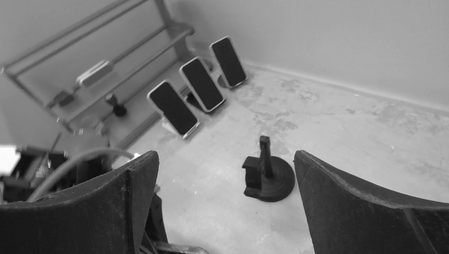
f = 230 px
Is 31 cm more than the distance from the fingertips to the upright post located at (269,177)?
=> no
